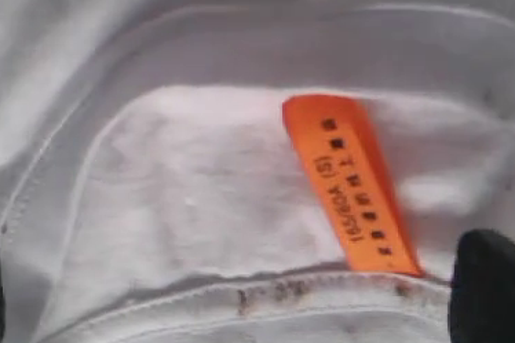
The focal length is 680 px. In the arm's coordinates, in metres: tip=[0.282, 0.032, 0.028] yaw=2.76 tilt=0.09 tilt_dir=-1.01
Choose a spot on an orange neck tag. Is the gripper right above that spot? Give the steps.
Orange neck tag: pixel (349, 181)
Where the gripper would land: (241, 184)
Error right in the picture ~ 0.024 m
Error up in the picture ~ 0.005 m
Picture right, in the arm's axes = (cos(yaw), sin(yaw)) = (cos(2.76), sin(2.76)) = (-0.928, 0.372)
Picture up, in the arm's axes = (-sin(yaw), cos(yaw)) = (-0.372, -0.928)
Move = error right * picture right + error up * picture up = 0.024 * (-0.928, 0.372) + 0.005 * (-0.372, -0.928) = (-0.024, 0.004) m
New position = tip + move = (0.282, 0.032) + (-0.024, 0.004) = (0.258, 0.036) m
Length of the move = sqrt((-0.024)**2 + 0.004**2) = 0.024 m
Lined up (within 0.02 m)? 0.024 >= 0.02, so no
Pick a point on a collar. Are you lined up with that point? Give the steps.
Collar: pixel (200, 19)
Where the gripper would land: (241, 184)
Error right in the picture ~ -0.009 m
Error up in the picture ~ 0.038 m
Picture right, in the arm's axes = (cos(yaw), sin(yaw)) = (cos(2.76), sin(2.76)) = (-0.928, 0.372)
Picture up, in the arm's axes = (-sin(yaw), cos(yaw)) = (-0.372, -0.928)
Move = error right * picture right + error up * picture up = -0.009 * (-0.928, 0.372) + 0.038 * (-0.372, -0.928) = (-0.006, -0.039) m
New position = tip + move = (0.282, 0.032) + (-0.006, -0.039) = (0.276, -0.007) m
Length of the move = sqrt((-0.006)**2 + (-0.039)**2) = 0.039 m
Lined up (within 0.02 m)? 0.039 >= 0.02, so no
